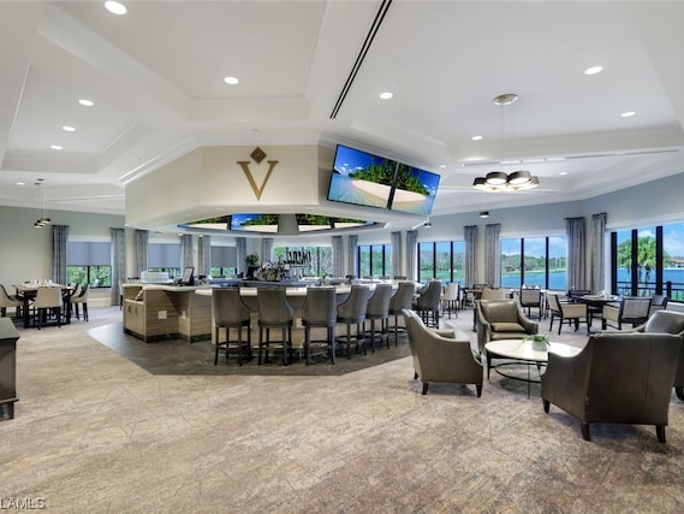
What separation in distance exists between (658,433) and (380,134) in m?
4.84

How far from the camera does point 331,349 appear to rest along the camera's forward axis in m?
5.86

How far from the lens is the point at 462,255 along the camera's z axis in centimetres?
1359

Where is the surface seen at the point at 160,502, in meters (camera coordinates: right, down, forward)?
(-1.16, 1.56, 2.45)

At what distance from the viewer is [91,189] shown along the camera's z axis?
10.7 metres

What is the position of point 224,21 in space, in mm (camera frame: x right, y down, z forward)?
(-1078, -2164, 3516)

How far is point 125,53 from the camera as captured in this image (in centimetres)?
407

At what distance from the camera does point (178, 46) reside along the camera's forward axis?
3911mm

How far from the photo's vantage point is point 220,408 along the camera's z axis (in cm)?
399

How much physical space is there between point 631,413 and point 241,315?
462cm

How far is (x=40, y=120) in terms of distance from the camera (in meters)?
6.06

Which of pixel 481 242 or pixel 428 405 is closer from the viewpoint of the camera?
pixel 428 405

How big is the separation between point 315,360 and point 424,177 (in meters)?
3.96

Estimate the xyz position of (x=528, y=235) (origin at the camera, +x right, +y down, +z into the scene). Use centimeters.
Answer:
(572, -66, 1154)

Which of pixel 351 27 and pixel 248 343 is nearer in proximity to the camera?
pixel 351 27

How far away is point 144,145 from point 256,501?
18.8 ft

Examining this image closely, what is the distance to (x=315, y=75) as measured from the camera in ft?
14.0

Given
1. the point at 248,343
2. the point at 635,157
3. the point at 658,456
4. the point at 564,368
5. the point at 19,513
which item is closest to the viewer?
the point at 19,513

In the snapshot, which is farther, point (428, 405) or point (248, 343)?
point (248, 343)

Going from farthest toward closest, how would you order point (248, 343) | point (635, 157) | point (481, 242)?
point (481, 242)
point (635, 157)
point (248, 343)

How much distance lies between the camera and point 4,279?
11.4m

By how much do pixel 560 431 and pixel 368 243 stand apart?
12.8m

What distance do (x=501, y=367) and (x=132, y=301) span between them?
23.2 feet
